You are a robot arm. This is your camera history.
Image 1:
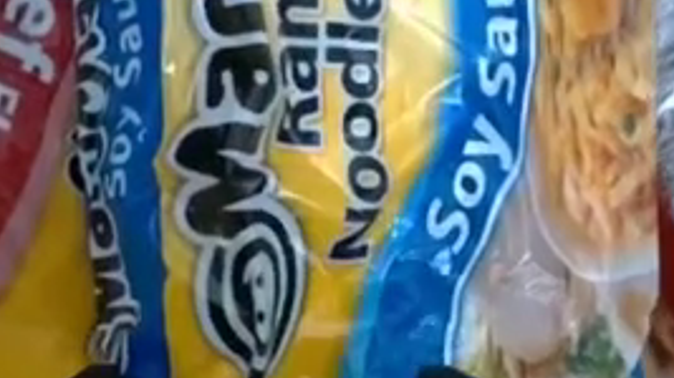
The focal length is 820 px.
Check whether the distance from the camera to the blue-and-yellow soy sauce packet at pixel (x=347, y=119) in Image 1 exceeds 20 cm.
no

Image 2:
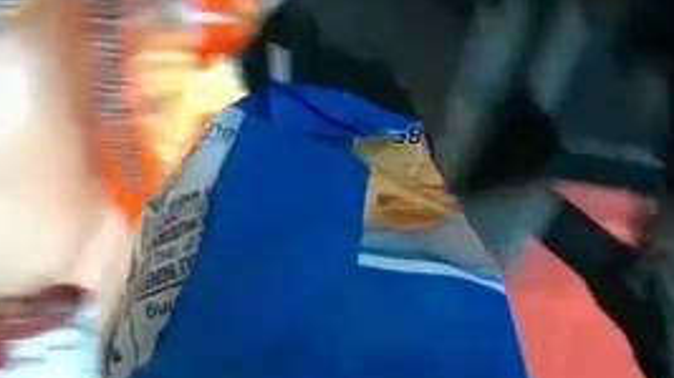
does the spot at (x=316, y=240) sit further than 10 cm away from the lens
no

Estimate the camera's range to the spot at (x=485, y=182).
It's 17.4 cm away.

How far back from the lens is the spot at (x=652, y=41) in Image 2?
Roughly 14.4 cm.

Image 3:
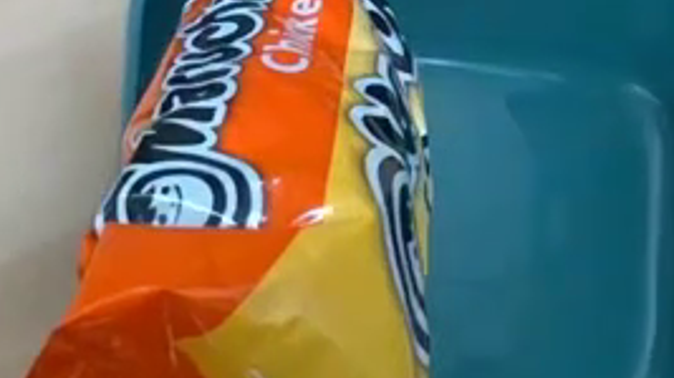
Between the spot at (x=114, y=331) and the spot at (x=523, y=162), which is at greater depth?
The spot at (x=523, y=162) is farther.

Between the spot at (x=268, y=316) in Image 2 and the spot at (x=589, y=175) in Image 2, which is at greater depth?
Looks like the spot at (x=589, y=175) in Image 2.

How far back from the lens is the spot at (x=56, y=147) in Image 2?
The spot at (x=56, y=147) in Image 2 sits about 32.4 cm away.

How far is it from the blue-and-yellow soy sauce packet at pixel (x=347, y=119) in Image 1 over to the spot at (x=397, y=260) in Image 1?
~2.0 cm

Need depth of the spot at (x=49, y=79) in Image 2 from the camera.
About 30.8 cm from the camera.

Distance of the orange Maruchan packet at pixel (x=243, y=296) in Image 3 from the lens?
Roughly 6.6 cm.

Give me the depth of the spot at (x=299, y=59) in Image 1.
It's roughly 10.3 cm from the lens.

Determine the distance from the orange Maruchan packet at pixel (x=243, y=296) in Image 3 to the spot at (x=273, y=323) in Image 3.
0.3 cm

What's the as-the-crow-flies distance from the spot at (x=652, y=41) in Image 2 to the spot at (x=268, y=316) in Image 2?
I get 9.6 cm.

